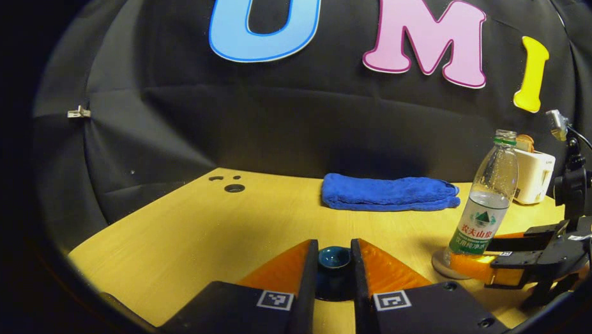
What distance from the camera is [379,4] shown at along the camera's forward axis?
0.285 metres

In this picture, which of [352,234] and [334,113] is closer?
[352,234]

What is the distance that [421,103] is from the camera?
38.2 centimetres

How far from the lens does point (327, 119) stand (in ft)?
1.500

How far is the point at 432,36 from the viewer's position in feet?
0.941

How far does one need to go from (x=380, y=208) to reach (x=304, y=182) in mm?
230

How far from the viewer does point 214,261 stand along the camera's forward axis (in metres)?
0.234

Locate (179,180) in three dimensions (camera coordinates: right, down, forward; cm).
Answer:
(-41.3, 6.2, 62.8)

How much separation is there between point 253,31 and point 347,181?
0.477 m

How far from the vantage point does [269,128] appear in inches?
19.88

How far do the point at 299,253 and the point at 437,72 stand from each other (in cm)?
48.9

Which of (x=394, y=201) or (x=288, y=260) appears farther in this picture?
(x=394, y=201)

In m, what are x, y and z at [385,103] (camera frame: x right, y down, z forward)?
(0.201, -0.161, 0.404)

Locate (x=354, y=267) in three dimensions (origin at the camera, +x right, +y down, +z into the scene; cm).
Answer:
(3.2, 7.0, 10.5)

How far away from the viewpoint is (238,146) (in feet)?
1.847

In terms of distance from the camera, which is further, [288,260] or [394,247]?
[394,247]

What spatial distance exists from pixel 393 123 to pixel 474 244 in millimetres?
357

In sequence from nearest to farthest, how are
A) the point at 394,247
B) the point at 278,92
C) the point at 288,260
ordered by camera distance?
the point at 288,260 < the point at 394,247 < the point at 278,92

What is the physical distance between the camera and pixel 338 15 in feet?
1.053

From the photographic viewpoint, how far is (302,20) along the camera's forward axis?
13.15 inches

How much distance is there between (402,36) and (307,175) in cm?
47.7

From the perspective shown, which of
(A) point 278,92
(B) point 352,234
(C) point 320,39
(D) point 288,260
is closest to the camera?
(D) point 288,260

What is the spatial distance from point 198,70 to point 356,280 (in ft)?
1.859
